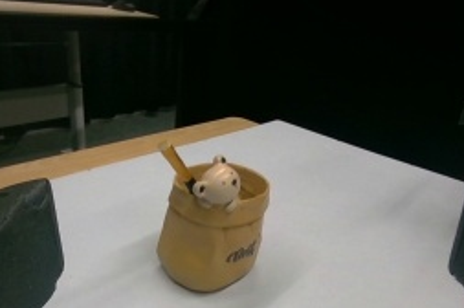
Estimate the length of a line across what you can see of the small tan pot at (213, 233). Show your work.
Real span ≈ 7.4 cm
Edges: (166, 214), (261, 233)
Apparent span = √((261 - 166)² + (233 - 214)²) = 97 px
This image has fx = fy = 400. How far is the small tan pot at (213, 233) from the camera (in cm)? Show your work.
Distance = focal length × real span / apparent span = 400 × 7.4 / 97 = 30.5 cm
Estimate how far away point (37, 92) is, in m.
1.625
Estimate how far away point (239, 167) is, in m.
0.334
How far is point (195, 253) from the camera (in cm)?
29.1
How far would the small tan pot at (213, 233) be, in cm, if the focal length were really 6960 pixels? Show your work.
Distance = focal length × real span / apparent span = 6960 × 7.4 / 97 = 531.0 cm
